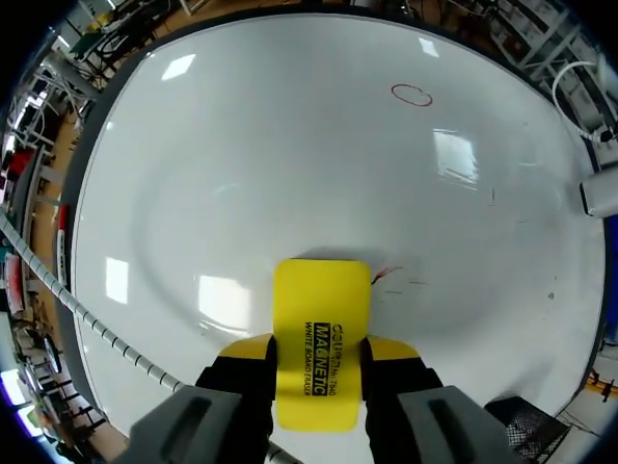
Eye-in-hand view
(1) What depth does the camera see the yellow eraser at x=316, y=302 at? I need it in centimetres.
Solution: 10.8
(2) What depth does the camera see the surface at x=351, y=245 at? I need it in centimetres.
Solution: 13.3
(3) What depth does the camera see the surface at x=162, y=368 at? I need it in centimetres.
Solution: 12.6
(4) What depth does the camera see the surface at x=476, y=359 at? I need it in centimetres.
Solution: 11.4
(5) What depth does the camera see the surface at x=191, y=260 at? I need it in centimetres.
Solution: 13.7
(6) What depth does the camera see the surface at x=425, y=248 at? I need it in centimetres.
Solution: 13.0
